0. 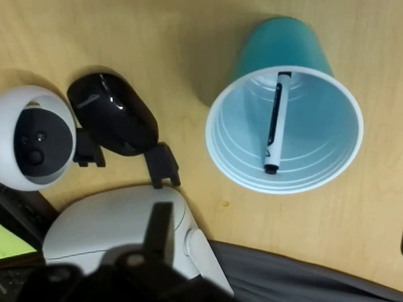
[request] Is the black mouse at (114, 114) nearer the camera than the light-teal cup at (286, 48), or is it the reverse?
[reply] light-teal cup
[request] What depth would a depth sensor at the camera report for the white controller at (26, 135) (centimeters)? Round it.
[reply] 40
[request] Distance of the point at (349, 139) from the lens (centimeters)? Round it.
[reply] 27
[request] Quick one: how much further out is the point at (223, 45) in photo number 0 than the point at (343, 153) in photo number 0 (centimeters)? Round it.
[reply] 8
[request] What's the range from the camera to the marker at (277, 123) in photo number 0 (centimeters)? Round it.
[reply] 31
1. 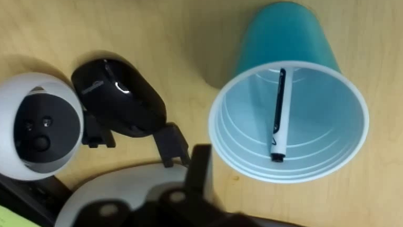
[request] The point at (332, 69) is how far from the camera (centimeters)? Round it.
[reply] 20
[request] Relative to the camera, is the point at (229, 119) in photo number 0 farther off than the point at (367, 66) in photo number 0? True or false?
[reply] False.
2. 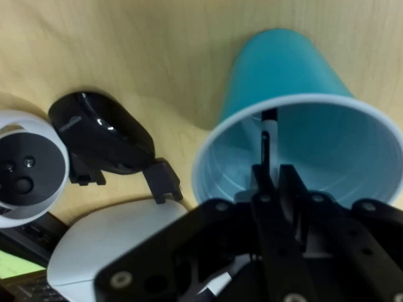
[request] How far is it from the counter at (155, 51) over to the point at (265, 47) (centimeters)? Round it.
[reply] 9
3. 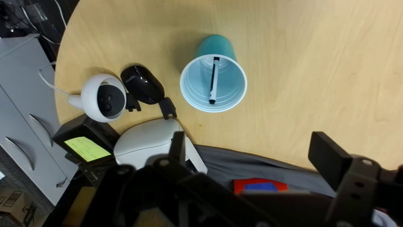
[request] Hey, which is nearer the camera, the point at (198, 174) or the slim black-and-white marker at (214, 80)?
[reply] point at (198, 174)
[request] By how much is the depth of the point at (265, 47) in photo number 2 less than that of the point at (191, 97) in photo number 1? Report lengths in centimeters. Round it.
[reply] 19
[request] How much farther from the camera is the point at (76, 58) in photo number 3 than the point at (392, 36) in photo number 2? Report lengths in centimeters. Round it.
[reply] 24
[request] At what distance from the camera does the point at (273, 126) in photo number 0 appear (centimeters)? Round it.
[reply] 31
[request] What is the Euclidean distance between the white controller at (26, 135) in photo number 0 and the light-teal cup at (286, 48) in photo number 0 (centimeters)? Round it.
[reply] 26
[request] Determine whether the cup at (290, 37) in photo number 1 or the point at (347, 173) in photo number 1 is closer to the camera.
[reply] cup at (290, 37) in photo number 1
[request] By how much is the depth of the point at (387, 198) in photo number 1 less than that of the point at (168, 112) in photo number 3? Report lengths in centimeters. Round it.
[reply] 8
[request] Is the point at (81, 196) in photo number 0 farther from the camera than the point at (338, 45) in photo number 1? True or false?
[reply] True.
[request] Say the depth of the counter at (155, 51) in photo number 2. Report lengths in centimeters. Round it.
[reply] 23
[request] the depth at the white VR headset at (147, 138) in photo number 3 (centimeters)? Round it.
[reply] 47
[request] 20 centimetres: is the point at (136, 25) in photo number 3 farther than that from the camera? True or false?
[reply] True.
